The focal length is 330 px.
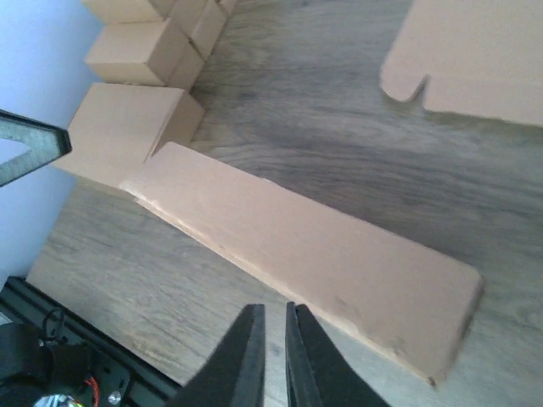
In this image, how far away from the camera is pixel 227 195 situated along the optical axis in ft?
0.790

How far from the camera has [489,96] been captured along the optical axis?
0.368m

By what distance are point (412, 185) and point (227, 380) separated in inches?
14.33

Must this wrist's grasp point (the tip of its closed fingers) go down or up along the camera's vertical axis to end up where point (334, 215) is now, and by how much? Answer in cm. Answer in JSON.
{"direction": "up", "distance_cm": 2.7}

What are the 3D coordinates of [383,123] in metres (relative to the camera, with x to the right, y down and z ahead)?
(0.143, -0.101, 0.417)

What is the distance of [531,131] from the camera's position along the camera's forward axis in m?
0.341

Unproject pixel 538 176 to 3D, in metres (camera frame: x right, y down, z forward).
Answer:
(0.266, -0.026, 0.324)

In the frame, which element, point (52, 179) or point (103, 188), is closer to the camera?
point (103, 188)

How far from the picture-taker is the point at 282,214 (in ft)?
0.716

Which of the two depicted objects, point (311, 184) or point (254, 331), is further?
point (311, 184)

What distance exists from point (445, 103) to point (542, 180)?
130 millimetres

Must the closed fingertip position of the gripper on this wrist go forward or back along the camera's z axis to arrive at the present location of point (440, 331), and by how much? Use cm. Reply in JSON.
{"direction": "forward", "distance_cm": 5.9}

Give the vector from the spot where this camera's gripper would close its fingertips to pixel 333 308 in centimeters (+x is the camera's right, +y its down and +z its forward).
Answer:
(3.2, 2.1, 7.9)

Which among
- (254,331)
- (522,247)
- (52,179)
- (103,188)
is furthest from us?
(52,179)

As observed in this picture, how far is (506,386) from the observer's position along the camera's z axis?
281 millimetres

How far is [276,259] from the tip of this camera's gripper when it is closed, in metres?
0.105

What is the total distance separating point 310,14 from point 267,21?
84mm

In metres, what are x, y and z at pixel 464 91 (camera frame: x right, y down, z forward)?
(0.227, -0.130, 0.382)

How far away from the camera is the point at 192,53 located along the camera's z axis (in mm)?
584

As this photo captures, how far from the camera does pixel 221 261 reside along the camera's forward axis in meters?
0.449

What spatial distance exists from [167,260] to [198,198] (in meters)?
0.278

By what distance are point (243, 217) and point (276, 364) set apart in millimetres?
225

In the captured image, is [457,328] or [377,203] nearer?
[457,328]

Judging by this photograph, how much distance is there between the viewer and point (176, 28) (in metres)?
0.544

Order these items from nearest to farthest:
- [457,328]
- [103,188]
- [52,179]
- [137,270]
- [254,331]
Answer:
1. [254,331]
2. [457,328]
3. [137,270]
4. [103,188]
5. [52,179]

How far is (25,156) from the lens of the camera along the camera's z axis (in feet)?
0.610

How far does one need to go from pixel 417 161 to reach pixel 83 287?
21.34 inches
